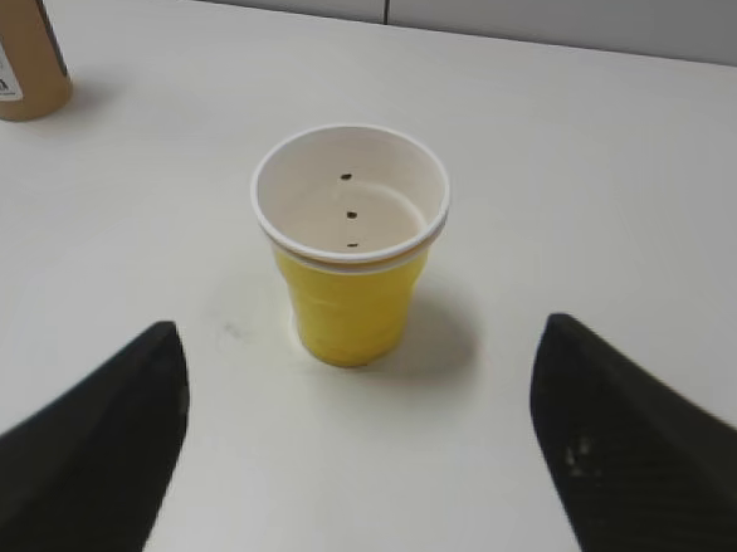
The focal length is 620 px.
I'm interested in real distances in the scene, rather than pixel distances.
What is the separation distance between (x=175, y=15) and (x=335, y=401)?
345mm

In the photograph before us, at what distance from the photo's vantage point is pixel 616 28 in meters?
0.433

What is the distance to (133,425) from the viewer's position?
0.308 ft

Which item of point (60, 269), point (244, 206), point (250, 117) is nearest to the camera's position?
point (60, 269)

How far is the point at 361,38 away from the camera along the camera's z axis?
444 millimetres

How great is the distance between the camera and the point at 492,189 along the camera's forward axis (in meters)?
0.341

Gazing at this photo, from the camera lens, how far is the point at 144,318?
27.9 centimetres

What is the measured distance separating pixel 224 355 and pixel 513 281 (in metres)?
0.139

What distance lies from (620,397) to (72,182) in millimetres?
321

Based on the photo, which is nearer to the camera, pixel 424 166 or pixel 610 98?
pixel 424 166

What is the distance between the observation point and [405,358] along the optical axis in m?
0.269

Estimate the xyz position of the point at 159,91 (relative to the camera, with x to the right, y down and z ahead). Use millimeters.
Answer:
(-135, -119, 394)

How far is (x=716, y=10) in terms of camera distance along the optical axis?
41.1 centimetres

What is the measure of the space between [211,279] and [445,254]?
115 millimetres

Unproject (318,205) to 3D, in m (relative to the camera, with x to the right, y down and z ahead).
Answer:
(-0.020, -0.029, 0.250)

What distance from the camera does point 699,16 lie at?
416 mm

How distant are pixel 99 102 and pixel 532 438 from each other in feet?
1.050

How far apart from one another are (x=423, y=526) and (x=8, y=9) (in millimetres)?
323

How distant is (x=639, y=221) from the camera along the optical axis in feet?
1.073

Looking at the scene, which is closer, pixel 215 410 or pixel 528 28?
pixel 215 410

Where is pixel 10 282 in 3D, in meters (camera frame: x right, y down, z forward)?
(-0.167, 0.003, 0.291)

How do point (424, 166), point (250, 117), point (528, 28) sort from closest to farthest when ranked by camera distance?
point (424, 166), point (250, 117), point (528, 28)

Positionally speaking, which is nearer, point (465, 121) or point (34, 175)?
point (34, 175)
